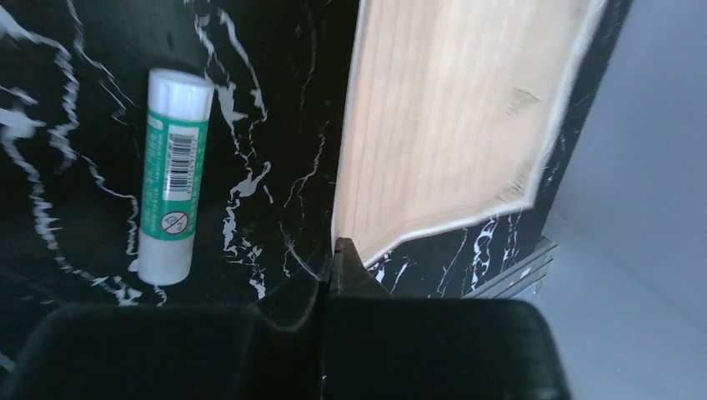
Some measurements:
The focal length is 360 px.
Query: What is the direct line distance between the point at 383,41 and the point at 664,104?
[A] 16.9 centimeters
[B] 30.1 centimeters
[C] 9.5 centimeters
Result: [B]
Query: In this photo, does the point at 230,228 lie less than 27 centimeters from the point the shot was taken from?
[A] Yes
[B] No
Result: [A]
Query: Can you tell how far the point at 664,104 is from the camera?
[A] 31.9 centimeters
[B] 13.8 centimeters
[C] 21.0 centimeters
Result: [A]
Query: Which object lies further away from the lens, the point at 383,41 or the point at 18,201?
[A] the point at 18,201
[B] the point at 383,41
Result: [B]
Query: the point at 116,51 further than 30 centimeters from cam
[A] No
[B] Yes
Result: [A]
